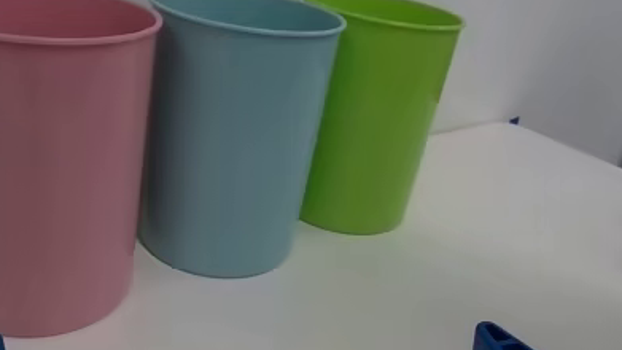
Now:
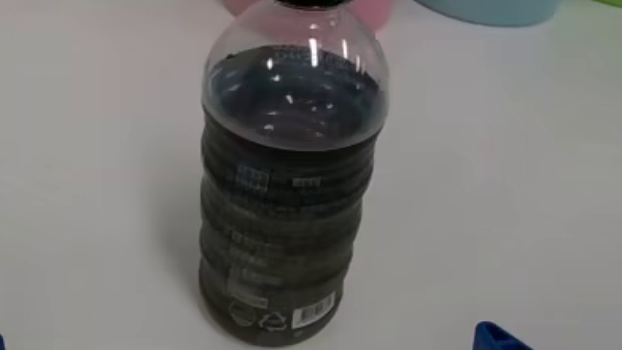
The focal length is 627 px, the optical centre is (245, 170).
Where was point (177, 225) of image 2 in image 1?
out of view
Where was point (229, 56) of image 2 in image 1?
out of view
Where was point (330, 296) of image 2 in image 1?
out of view
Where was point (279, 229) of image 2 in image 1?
out of view
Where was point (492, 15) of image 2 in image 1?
[232, 268]
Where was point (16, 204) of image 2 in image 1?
out of view
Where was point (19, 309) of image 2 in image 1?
out of view
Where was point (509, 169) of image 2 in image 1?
out of view
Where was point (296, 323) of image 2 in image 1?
out of view
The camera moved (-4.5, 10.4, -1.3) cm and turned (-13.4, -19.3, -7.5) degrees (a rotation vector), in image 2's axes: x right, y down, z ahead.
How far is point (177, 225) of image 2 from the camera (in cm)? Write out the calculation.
In image 1: out of view, so can't triangulate
Estimated depth: about 33.6 cm
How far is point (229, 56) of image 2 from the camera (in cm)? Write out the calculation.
In image 1: out of view, so can't triangulate
Estimated depth: about 21.4 cm
